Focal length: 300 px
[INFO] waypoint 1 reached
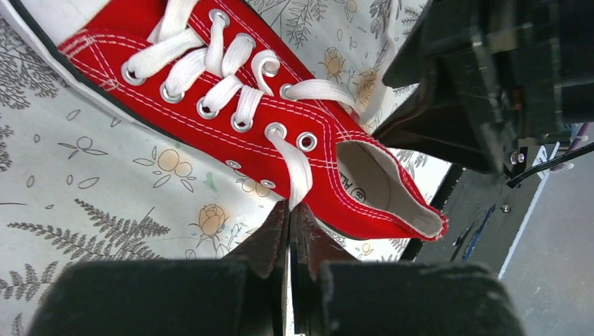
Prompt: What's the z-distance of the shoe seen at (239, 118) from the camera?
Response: About 0.132 meters

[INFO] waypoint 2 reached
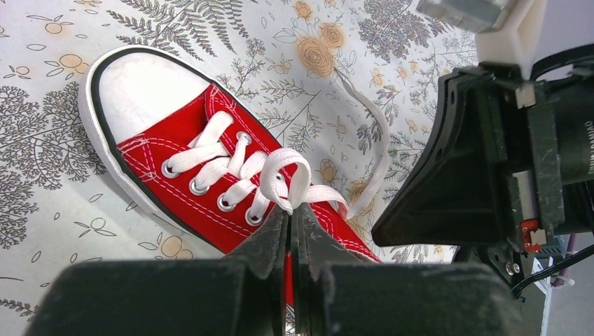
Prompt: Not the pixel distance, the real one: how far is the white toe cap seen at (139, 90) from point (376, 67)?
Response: About 0.255 meters

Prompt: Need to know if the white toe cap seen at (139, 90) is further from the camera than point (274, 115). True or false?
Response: False

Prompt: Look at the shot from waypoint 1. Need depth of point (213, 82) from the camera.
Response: About 0.132 meters

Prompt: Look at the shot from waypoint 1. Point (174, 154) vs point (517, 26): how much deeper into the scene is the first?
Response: About 0.087 meters

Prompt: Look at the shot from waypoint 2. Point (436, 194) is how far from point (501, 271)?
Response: About 0.193 meters

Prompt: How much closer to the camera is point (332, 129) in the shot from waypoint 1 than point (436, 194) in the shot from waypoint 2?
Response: 0.044 meters

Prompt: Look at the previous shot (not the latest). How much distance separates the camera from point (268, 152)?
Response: About 0.142 meters

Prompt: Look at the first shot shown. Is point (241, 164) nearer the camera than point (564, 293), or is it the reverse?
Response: Point (241, 164)

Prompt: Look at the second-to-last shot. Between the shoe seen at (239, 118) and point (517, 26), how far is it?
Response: About 0.103 meters

